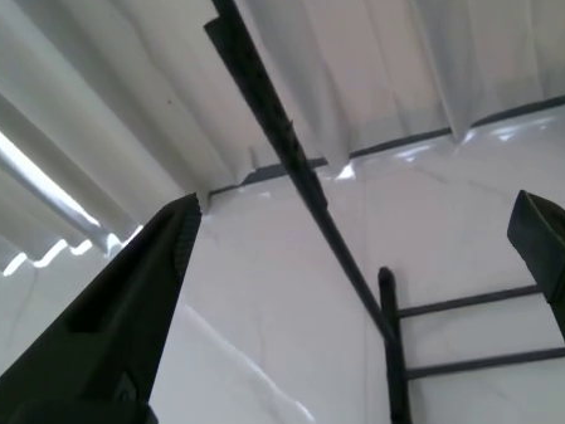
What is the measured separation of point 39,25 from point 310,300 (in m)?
0.961

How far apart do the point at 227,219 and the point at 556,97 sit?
1.108 metres

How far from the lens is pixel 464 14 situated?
1.051 m

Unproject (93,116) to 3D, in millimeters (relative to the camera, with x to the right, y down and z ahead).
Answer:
(-548, -280, 1254)

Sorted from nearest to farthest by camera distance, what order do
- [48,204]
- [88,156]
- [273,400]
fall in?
[273,400], [88,156], [48,204]

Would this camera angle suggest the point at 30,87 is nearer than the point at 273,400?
No

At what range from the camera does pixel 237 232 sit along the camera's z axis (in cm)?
137.5

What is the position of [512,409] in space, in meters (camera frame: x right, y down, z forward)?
(0.415, 0.358, 0.691)

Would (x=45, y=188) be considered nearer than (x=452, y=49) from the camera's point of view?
No

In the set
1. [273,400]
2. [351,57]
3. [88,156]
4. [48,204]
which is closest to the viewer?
[273,400]

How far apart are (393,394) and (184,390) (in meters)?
0.535

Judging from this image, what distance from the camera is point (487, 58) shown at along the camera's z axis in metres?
1.122

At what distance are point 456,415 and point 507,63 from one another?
959mm

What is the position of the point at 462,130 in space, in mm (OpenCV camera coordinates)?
(549, -249, 1198)

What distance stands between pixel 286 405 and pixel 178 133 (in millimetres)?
925

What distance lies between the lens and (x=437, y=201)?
1.099 meters

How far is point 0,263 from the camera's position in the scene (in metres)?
1.825

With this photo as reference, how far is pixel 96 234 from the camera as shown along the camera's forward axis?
63.40 inches

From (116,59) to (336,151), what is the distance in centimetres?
70.0

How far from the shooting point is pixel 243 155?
4.884ft

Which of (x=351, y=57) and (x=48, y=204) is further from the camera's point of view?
(x=48, y=204)

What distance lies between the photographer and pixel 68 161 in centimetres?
139.7

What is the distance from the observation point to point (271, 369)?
3.192ft
